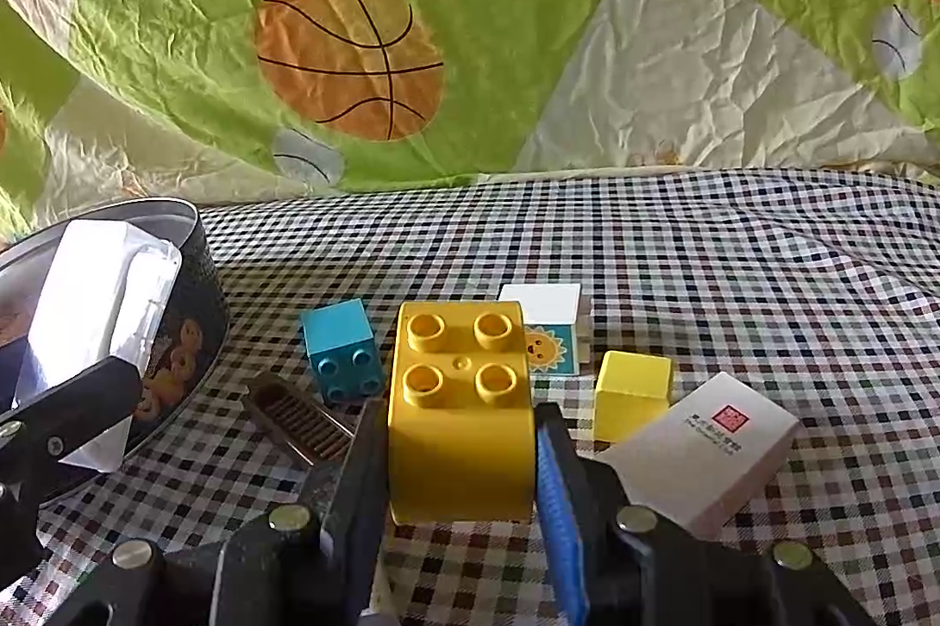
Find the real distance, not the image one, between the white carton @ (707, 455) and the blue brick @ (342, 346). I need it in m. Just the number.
0.156
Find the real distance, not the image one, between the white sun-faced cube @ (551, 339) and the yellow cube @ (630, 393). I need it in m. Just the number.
0.052
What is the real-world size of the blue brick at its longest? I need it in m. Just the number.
0.050
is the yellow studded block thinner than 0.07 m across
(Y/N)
Y
